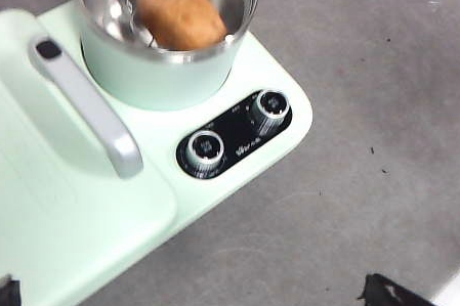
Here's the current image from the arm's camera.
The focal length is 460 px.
After a vertical cut through the gripper's center, which piece, left or right, should I keep to get rid of the knob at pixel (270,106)? -> left
In a top-to-bottom list of what's in the photo, would the knob be placed after the orange-brown potato? -> yes
If a printer prints this photo starting from its bottom edge, which of the orange-brown potato or the knob gets printed first? -> the knob
In image pixels, stepping by dx = x of the knob minus x of the orange-brown potato moves you which way, left or right? -> right
